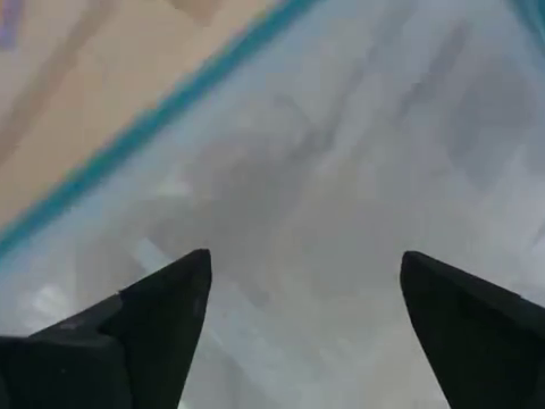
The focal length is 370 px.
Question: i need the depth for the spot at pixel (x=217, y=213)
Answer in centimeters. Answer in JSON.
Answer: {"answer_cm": 19.5}

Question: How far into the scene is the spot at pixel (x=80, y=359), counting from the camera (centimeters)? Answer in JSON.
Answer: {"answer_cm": 4.5}

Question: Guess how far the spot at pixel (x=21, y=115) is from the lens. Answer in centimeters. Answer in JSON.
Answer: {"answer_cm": 18.0}

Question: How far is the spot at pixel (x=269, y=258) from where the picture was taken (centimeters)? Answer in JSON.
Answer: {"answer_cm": 20.0}

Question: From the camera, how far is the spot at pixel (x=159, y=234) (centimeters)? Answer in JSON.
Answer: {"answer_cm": 19.3}

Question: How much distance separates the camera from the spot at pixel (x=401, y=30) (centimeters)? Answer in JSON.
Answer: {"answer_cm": 19.8}

